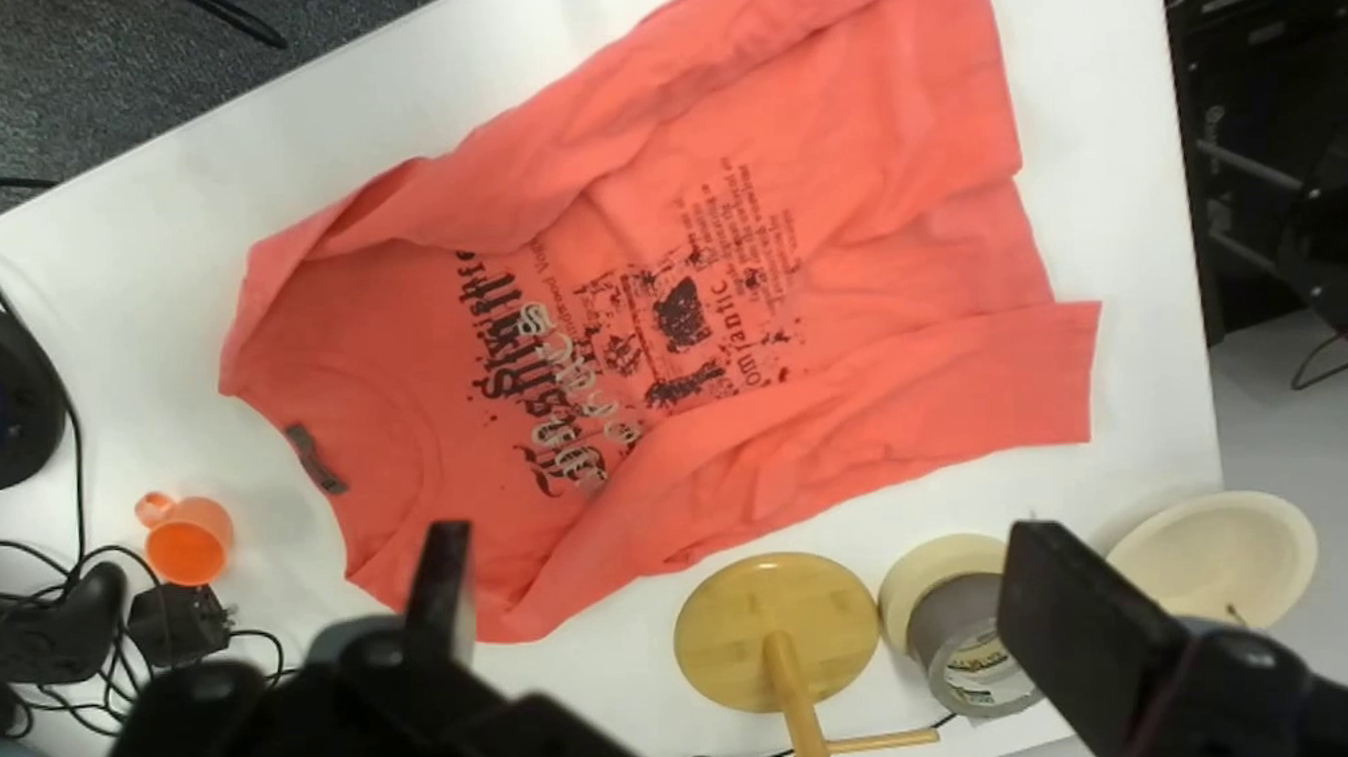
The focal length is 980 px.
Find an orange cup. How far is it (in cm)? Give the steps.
Location: (186, 522)
Edge pixels: (183, 498), (183, 585)
Size in the image = 585 − 498 = 87 px
Actual size ≈ 6.5 cm
Distance from the camera = focal length × actual size ÷ size in the image = 980 × 6.5 ÷ 87 = 73.2 cm
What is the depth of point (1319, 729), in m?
0.110
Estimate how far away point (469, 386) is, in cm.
69.1
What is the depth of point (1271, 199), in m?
1.022
